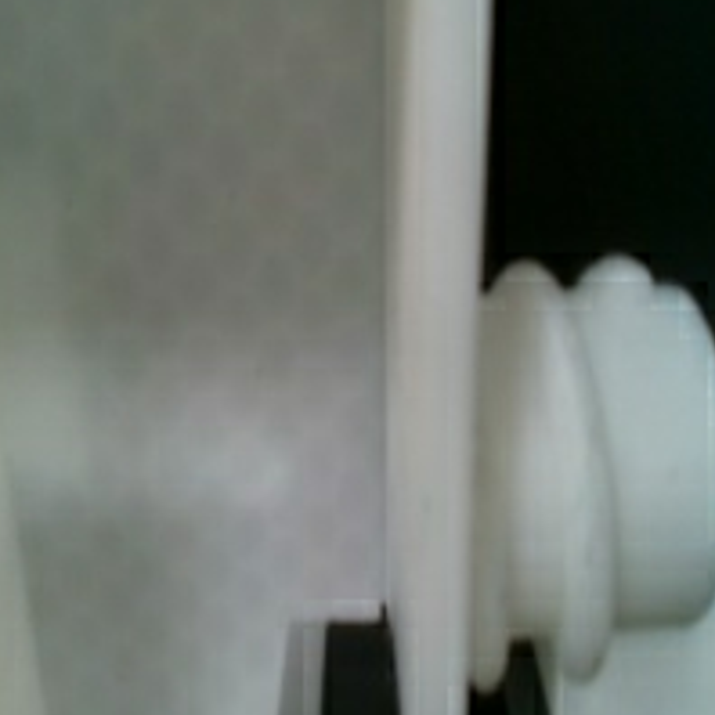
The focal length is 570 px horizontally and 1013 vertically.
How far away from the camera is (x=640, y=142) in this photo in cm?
8.5

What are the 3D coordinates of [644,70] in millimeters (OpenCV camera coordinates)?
(42, -24, 83)

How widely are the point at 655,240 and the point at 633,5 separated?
0.020 meters

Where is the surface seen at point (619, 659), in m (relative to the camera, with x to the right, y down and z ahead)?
(0.040, 0.026, 0.087)

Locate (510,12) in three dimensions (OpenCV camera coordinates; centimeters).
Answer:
(2.2, -2.8, 8.2)

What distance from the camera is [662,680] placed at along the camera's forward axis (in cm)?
8.8

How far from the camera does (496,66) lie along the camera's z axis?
83 mm

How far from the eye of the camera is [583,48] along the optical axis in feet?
0.271

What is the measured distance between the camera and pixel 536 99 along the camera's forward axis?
84 millimetres

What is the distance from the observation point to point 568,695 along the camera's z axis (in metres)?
0.088

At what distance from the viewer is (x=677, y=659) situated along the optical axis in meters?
0.087

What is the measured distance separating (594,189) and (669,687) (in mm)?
45

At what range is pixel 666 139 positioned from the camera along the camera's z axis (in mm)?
85

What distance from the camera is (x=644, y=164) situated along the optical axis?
0.086m
